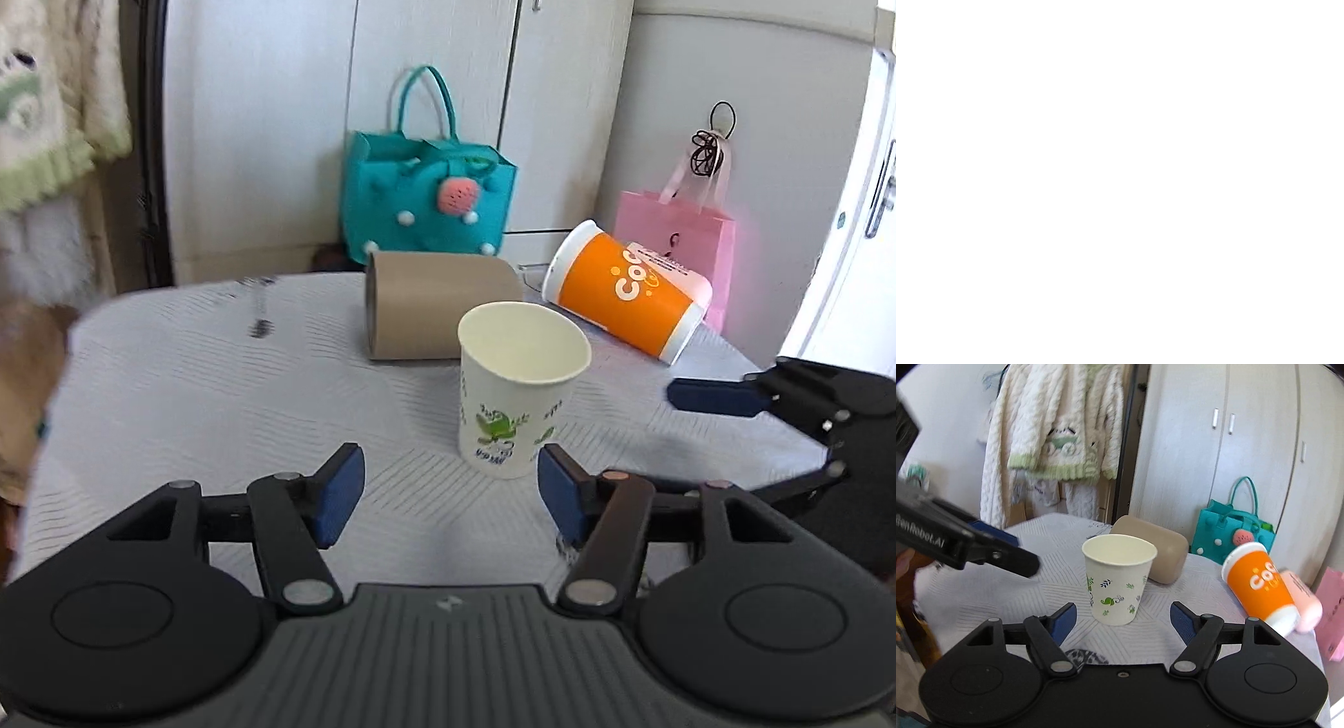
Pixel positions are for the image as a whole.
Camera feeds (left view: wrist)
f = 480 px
I need to know: is the tan cylinder at pixel x=438, y=305 over 470 mm from the camera? No.
At what distance from the camera does the teal bag at pixel x=428, y=195 appear (mm)? I'd say 777 mm.
Based on this photo, what's the distance between the teal bag at pixel x=428, y=195 and the orange cup at pixel x=630, y=295 (mm)? The distance is about 490 mm.
Tell me the distance from the camera to the spot at pixel x=422, y=379. (Unit: mm) Maybe 333 mm.
How far would I have to move to get from the spot at pixel x=584, y=104 to the tan cylinder at pixel x=438, y=305 in a straight line (mm)? Just about 1005 mm.
camera to the table at pixel x=216, y=389 distance pls
(Unit: mm) About 290 mm from the camera.
Along the viewing direction, how far away is the orange cup at pixel x=630, y=295 (mm)? I'd say 386 mm.
Estimate the distance between the camera and the spot at pixel x=91, y=462. (Unit: mm) That's 215 mm.
